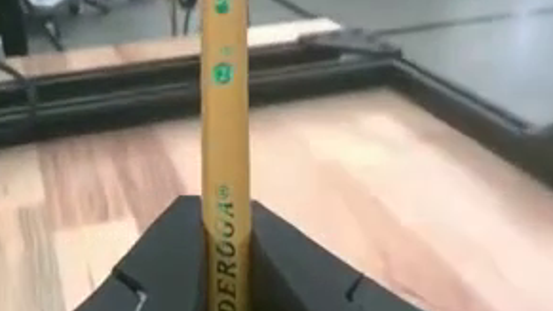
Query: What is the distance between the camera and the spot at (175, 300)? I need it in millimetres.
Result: ~68 millimetres
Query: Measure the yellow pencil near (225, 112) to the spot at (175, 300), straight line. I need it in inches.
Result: ~1.4 inches
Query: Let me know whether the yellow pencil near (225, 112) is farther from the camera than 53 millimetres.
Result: yes
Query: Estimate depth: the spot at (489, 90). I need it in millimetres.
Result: ~2667 millimetres
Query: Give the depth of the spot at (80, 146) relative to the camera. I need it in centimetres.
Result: ~39.1 centimetres
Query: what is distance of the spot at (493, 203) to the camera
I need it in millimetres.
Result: ~359 millimetres
